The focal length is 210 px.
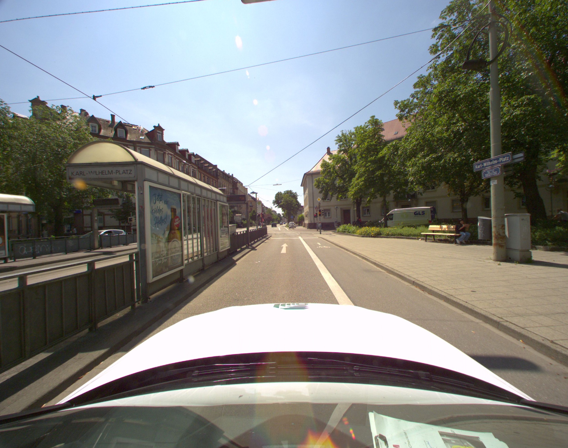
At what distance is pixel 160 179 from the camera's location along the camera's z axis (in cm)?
444

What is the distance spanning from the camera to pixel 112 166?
3.86 metres

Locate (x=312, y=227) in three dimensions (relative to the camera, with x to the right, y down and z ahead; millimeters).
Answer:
(4510, 841, 39828)

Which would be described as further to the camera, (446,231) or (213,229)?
(446,231)

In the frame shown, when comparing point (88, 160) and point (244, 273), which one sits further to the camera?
point (244, 273)

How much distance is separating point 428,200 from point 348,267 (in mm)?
29050

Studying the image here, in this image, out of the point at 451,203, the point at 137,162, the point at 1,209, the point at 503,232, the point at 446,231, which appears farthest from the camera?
the point at 451,203

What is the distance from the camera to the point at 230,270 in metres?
7.12

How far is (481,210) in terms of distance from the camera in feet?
83.2

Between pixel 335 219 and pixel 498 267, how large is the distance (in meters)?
32.8

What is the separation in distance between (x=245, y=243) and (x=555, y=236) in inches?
509

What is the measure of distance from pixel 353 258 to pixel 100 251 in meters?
15.1

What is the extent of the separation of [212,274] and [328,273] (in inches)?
132

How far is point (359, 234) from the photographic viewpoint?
55.4 ft

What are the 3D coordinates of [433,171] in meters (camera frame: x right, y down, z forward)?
(7.37, -2.56, 10.78)

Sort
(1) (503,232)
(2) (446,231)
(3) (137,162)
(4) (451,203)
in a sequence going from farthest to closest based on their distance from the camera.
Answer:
(4) (451,203), (2) (446,231), (1) (503,232), (3) (137,162)

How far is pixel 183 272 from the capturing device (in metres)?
5.20

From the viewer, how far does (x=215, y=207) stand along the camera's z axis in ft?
25.3

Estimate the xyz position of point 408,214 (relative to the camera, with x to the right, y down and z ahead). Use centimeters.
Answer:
(1219, -87, 2145)

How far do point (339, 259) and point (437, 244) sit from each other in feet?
16.6

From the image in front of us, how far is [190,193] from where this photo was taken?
5.78 m

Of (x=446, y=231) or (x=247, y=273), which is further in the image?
(x=446, y=231)

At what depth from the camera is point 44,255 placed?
10.7 metres
